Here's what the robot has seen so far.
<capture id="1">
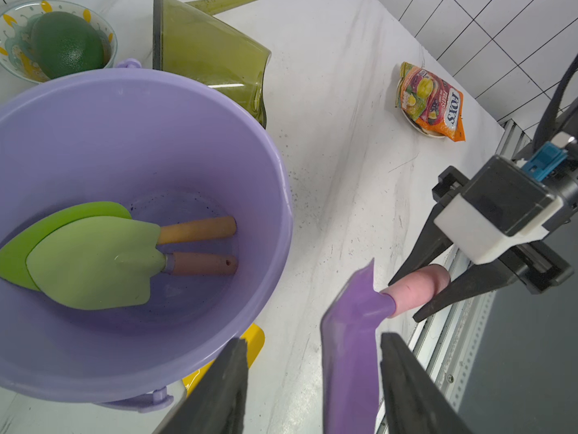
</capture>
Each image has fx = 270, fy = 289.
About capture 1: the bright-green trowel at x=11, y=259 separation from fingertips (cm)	21.4
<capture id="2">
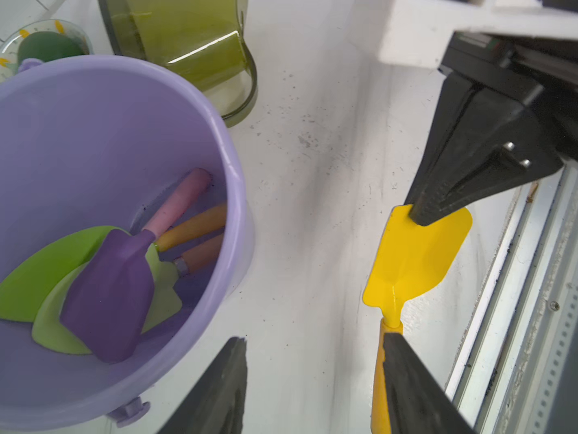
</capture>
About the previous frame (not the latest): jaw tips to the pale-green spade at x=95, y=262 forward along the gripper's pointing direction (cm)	11.4
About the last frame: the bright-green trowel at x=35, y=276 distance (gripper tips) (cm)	22.3
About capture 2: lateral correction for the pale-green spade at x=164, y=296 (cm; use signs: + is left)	+12.6
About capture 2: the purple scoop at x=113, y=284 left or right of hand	left
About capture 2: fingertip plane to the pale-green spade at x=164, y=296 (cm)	11.6
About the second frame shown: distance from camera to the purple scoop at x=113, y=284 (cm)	21.2
